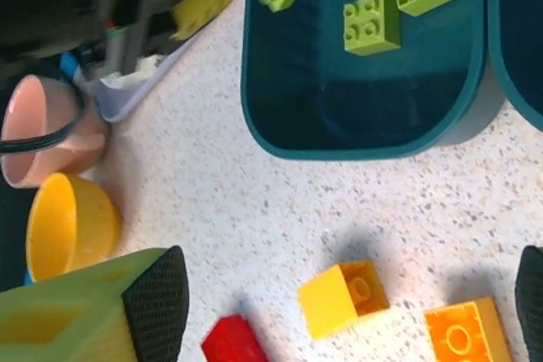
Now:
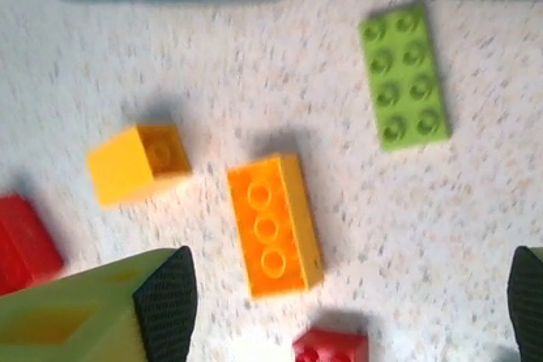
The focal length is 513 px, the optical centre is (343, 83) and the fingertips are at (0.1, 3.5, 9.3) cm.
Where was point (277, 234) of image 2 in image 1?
out of view
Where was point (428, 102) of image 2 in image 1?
out of view
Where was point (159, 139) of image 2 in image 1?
[359, 273]
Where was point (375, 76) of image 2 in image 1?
out of view
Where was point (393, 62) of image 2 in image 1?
out of view
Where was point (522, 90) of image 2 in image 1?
out of view
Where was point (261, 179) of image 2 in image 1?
[459, 323]
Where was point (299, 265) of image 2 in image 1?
out of view
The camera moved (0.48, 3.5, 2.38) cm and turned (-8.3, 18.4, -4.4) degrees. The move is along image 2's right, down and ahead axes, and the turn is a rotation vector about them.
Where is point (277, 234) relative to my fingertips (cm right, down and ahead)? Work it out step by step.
In image 1: out of view, so can't triangulate
Estimated depth ≈ 24.2 cm
Right of the camera = (x - centre x) · depth / focal length = (277 - 343) · 24.2 / 513 = -3.1 cm
Down from the camera = (y - centre y) · depth / focal length = (234 - 83) · 24.2 / 513 = 7.1 cm
From the fingertips = (right, down, depth) - fingertips = (-3.1, 7.1, 24.2) - (0.1, 3.5, 9.3) = (-3.2, 3.6, 14.9) cm
Between the fingers? no
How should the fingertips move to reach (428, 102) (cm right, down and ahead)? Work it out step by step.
In image 1: out of view, so can't triangulate
Estimated depth ≈ 23.2 cm
Right of the camera = (x - centre x) · depth / focal length = (428 - 343) · 23.2 / 513 = 3.8 cm
Down from the camera = (y - centre y) · depth / focal length = (102 - 83) · 23.2 / 513 = 0.9 cm
From the fingertips = (right, down, depth) - fingertips = (3.8, 0.9, 23.2) - (0.1, 3.5, 9.3) = (3.7, -2.6, 13.9) cm
Between the fingers? no
